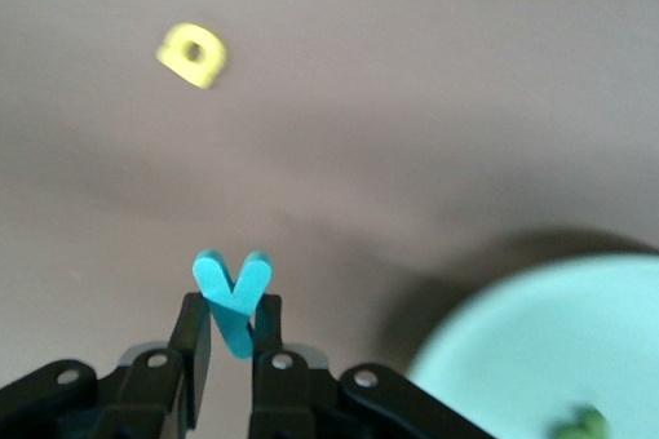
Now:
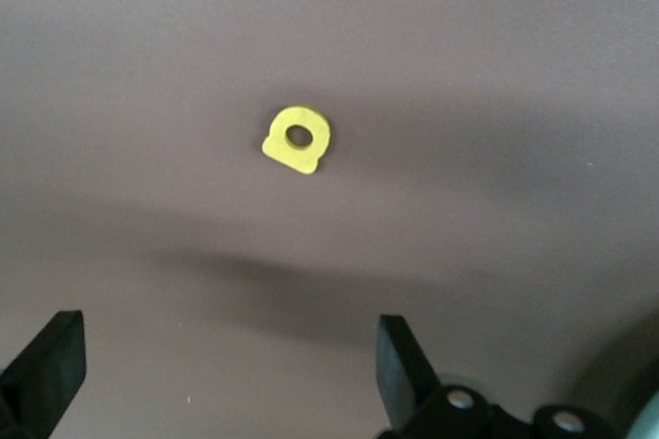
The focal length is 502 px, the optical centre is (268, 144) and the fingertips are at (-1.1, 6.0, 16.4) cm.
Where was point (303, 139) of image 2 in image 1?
[197, 55]
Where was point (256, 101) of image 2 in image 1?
[164, 15]
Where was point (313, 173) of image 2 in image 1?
[201, 87]
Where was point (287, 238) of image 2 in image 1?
[172, 140]
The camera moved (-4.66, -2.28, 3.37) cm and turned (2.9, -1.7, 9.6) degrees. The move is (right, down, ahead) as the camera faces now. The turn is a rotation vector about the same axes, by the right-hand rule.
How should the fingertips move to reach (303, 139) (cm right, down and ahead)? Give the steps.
Match in image 1: (197, 55)
Lens distortion: small
Without the rotation = (197, 55) rotated by (-2.9, 1.7, -9.6) degrees = (201, 93)
Shift in x = 201 - 303 = -102 px
Pixels from centre = 201 - 268 = -67 px
Depth = (focal length * move right - pixels from centre * move ahead) / shift = (502 * (-4.66) - (-67) * 3.37) / (-102) = (-2339.32 - (-225.79)) / (-102) = -2113.53 / (-102) = 20.7 cm
Right of the camera = (x - centre x) * depth / focal length = (303 - 268) * 20.7 / 502 = 1.4 cm
Down from the camera = (y - centre y) * depth / focal length = (139 - 144) * 20.7 / 502 = -0.2 cm
From the fingertips = (right, down, depth) - fingertips = (1.4, -0.2, 20.7) - (-1.1, 6.0, 16.4) = (2.5, -6.2, 4.3) cm
Between the fingers? no
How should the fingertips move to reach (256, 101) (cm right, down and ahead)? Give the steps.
Match in image 1: (164, 15)
Lens distortion: small
Without the rotation = (164, 15) rotated by (-2.9, 1.7, -9.6) degrees = (163, 60)
Shift in x = 163 - 256 = -93 px
Pixels from centre = 163 - 268 = -105 px
Depth = (focal length * move right - pixels from centre * move ahead) / shift = (502 * (-4.66) - (-105) * 3.37) / (-93) = (-2339.32 - (-353.85)) / (-93) = -1985.47 / (-93) = 21.3 cm
Right of the camera = (x - centre x) * depth / focal length = (256 - 268) * 21.3 / 502 = -0.5 cm
Down from the camera = (y - centre y) * depth / focal length = (101 - 144) * 21.3 / 502 = -1.8 cm
From the fingertips = (right, down, depth) - fingertips = (-0.5, -1.8, 21.3) - (-1.1, 6.0, 16.4) = (0.6, -7.8, 4.9) cm
Between the fingers? no
